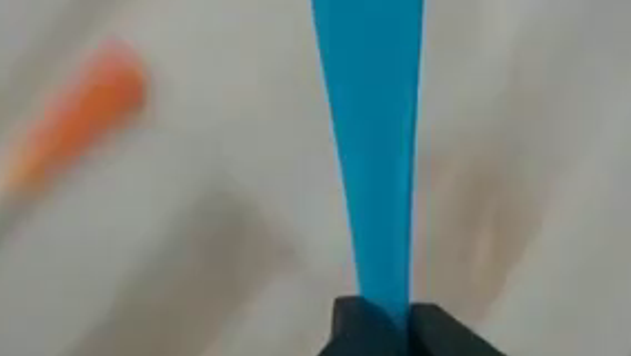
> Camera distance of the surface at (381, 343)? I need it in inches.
3.5
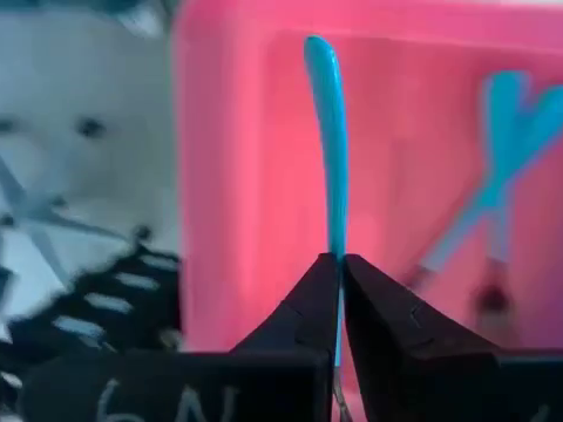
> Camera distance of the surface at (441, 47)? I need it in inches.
6.9
